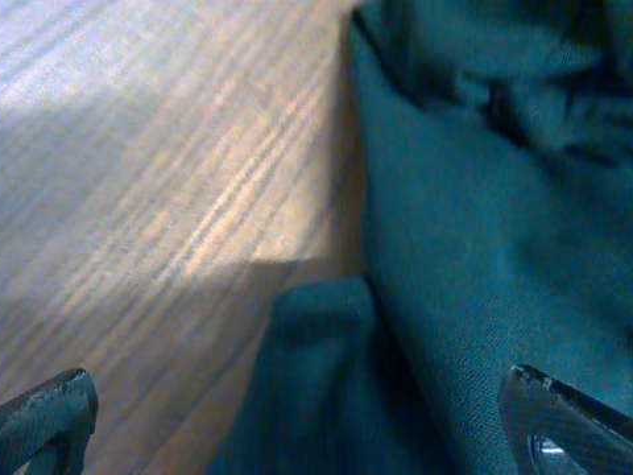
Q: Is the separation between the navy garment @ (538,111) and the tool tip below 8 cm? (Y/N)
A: N.
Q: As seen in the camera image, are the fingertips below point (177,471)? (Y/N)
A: N.
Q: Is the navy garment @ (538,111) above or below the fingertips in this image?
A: Above.
